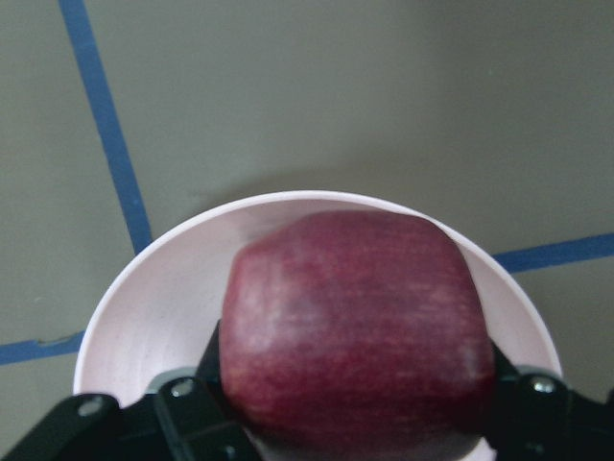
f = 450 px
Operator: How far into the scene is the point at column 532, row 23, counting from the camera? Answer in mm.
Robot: 170 mm
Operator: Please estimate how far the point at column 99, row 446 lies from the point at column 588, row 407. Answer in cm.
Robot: 10.8 cm
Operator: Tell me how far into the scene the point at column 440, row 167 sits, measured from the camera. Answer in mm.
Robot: 183 mm
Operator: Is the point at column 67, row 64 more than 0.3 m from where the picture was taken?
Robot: no
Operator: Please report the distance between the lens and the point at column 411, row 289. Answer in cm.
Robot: 11.4 cm
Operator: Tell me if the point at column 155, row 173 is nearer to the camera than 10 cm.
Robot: no
